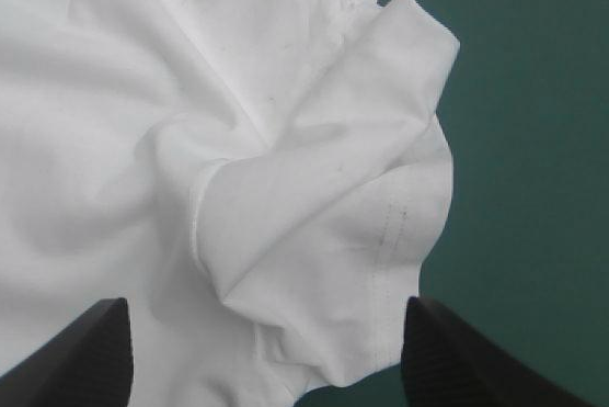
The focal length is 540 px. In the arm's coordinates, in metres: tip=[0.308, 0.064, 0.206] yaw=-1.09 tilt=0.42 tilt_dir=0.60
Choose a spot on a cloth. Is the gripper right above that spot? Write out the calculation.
Cloth: pixel (198, 137)
Going straight down, the gripper lands at: (271, 286)
Error right in the image ≈ -0.036 m
Error up in the image ≈ 0.064 m
Image right, in the arm's axes = (cos(yaw), sin(yaw)) = (cos(-1.09), sin(-1.09)) = (0.462, -0.887)
Image up, in the arm's axes = (-sin(yaw), cos(yaw)) = (0.887, 0.462)
Move = error right × image right + error up × image up = -0.036 × (0.462, -0.887) + 0.064 × (0.887, 0.462) = (0.040, 0.061) m
New position = tip + move = (0.308, 0.064) + (0.040, 0.061) = (0.348, 0.125) m
Distance to move = √(0.040² + 0.061²) = 0.073 m
Lined up (within 0.02 m)? 0.073 ≥ 0.02, so no
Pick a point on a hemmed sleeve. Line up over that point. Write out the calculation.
Hemmed sleeve: pixel (318, 229)
Going straight down, the gripper lands at: (271, 286)
Error right in the image ≈ 0.018 m
Error up in the image ≈ 0.023 m
Image right, in the arm's axes = (cos(yaw), sin(yaw)) = (cos(-1.09), sin(-1.09)) = (0.462, -0.887)
Image up, in the arm's axes = (-sin(yaw), cos(yaw)) = (0.887, 0.462)
Move = error right × image right + error up × image up = 0.018 × (0.462, -0.887) + 0.023 × (0.887, 0.462) = (0.029, -0.005) m
New position = tip + move = (0.308, 0.064) + (0.029, -0.005) = (0.337, 0.059) m
Distance to move = √(0.029² + (-0.005)²) = 0.029 m
Lined up already (within 0.02 m)? 0.029 ≥ 0.02, so no
